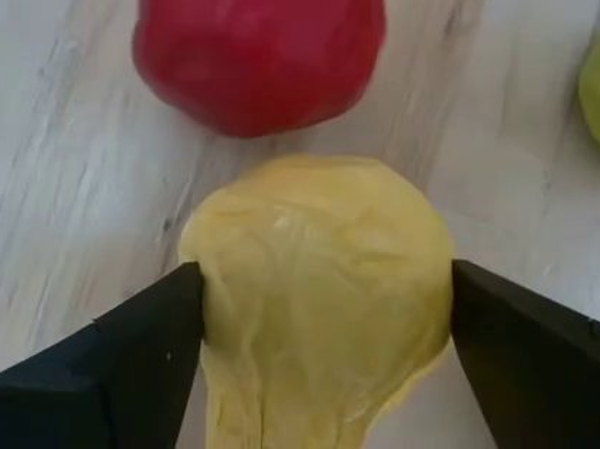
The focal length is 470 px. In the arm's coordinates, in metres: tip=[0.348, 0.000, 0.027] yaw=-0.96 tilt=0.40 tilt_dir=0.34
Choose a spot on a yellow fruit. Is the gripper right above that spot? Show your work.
Yellow fruit: at (322, 290)
Going straight down, the gripper lands at: (331, 274)
Offset right in the picture ≈ -0.004 m
Offset up in the picture ≈ -0.001 m
Picture right, in the arm's axes = (cos(yaw), sin(yaw)) = (cos(-0.96), sin(-0.96)) = (0.574, -0.819)
Picture up, in the arm's axes = (-sin(yaw), cos(yaw)) = (0.819, 0.574)
Move = offset right · picture right + offset up · picture up = -0.004 · (0.574, -0.819) + (-0.001) · (0.819, 0.574) = (-0.003, 0.003) m
Goal = tip + move = (0.348, 0.000) + (-0.003, 0.003) = (0.345, 0.003) m
Distance to move = √((-0.003)² + 0.003²) = 0.004 m
Lined up (within 0.02 m)? 0.004 < 0.02, so yes
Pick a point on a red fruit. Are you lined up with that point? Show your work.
Red fruit: at (255, 22)
Going straight down, the gripper lands at: (331, 274)
Offset right in the picture ≈ -0.017 m
Offset up in the picture ≈ 0.054 m
Picture right, in the arm's axes = (cos(yaw), sin(yaw)) = (cos(-0.96), sin(-0.96)) = (0.574, -0.819)
Picture up, in the arm's axes = (-sin(yaw), cos(yaw)) = (0.819, 0.574)
Move = offset right · picture right + offset up · picture up = -0.017 · (0.574, -0.819) + 0.054 · (0.819, 0.574) = (0.034, 0.045) m
Goal = tip + move = (0.348, 0.000) + (0.034, 0.045) = (0.382, 0.045) m
Distance to move = √(0.034² + 0.045²) = 0.056 m
Lined up (within 0.02 m)? 0.056 ≥ 0.02, so no
